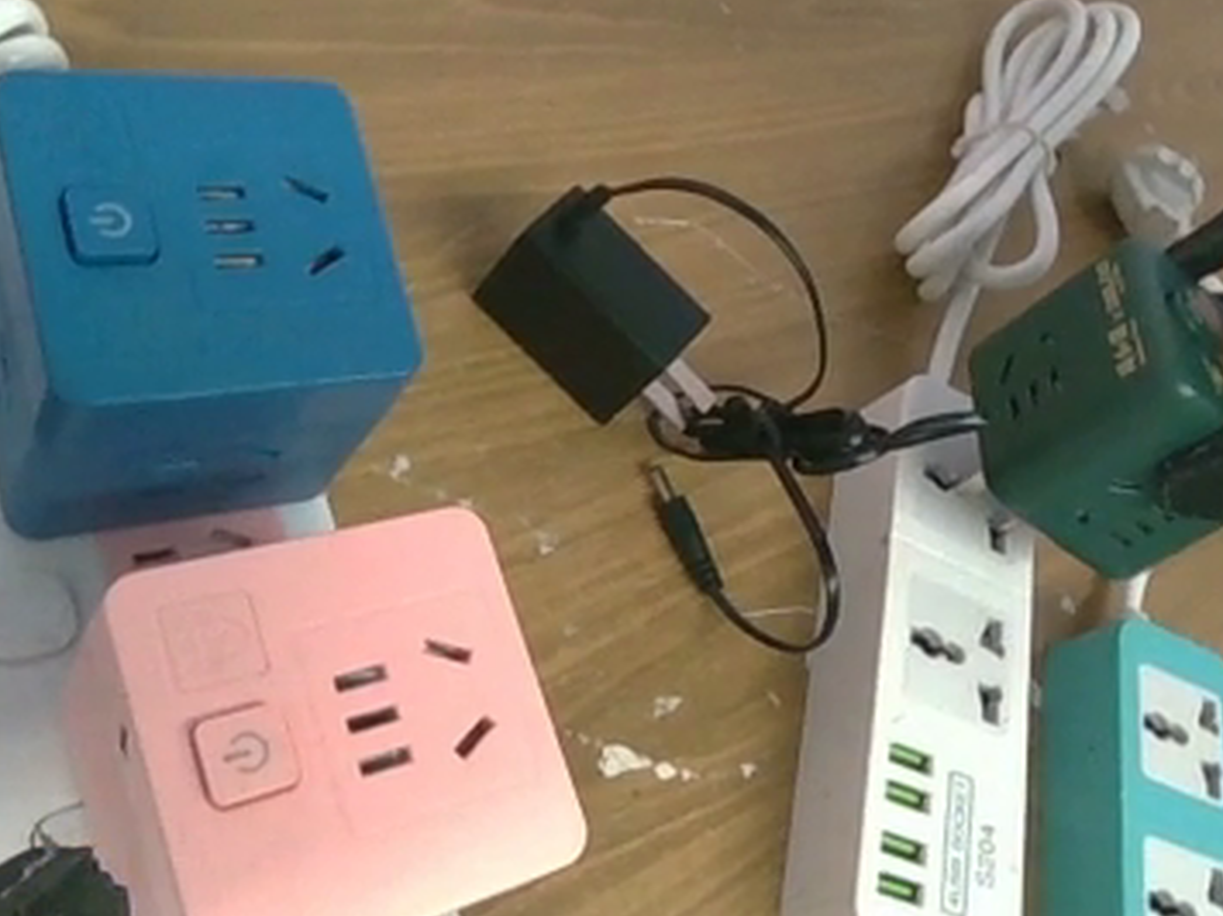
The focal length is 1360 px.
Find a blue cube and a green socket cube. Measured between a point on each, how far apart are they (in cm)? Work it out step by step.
Blue cube: at (191, 325), depth ≈ 20.8 cm
Green socket cube: at (1124, 366), depth ≈ 31.3 cm
Offset in the image plane ≈ 17.5 cm
Depth offset = 31.3 - 20.8 = 10.5 cm
Straight-line distance = √(offset in the image plane² + depth offset²) = √(17.5² + 10.5²) = 20.4 cm
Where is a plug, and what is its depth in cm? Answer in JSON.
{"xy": [315, 752], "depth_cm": 19.0}
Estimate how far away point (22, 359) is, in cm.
20.7
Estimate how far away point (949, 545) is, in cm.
35.9
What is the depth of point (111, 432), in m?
0.20
